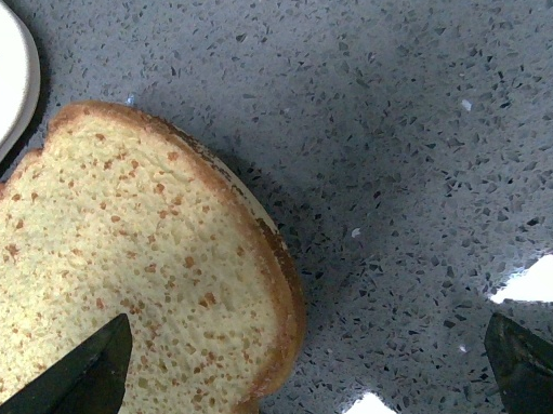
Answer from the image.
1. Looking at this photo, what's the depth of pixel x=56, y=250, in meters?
0.127 meters
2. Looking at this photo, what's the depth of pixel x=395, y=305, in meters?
0.132 meters
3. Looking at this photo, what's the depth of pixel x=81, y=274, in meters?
0.124 meters
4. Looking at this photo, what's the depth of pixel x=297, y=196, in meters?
0.143 meters
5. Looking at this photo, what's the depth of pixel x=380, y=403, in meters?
0.131 meters
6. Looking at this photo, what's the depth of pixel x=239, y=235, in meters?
0.107 meters
